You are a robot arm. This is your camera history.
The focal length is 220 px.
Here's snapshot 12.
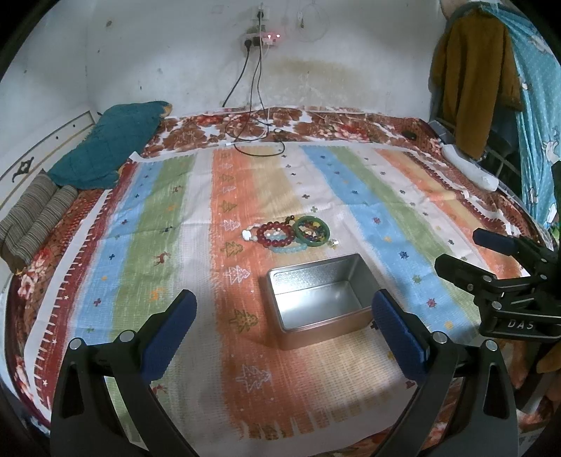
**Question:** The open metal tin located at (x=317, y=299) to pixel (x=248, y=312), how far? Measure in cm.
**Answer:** 10.5

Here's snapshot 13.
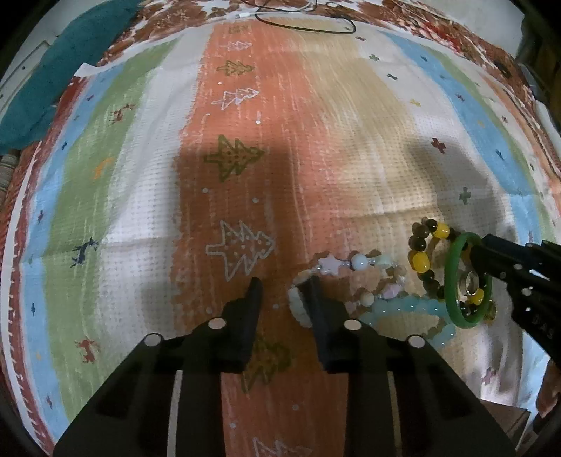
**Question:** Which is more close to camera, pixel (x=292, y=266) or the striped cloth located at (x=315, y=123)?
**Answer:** pixel (x=292, y=266)

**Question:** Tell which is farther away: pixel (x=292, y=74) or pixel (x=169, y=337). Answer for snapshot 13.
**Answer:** pixel (x=292, y=74)

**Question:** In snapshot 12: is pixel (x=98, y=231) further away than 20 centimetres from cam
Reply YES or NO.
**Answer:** YES

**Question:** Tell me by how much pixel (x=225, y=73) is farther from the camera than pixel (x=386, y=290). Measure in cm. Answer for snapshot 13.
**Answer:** 5.7

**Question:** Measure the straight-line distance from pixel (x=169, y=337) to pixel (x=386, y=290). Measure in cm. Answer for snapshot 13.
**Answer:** 13.2

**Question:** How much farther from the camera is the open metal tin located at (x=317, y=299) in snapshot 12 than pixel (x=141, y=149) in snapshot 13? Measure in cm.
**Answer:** 17.1

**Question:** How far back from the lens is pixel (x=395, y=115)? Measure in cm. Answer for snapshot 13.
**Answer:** 16.4

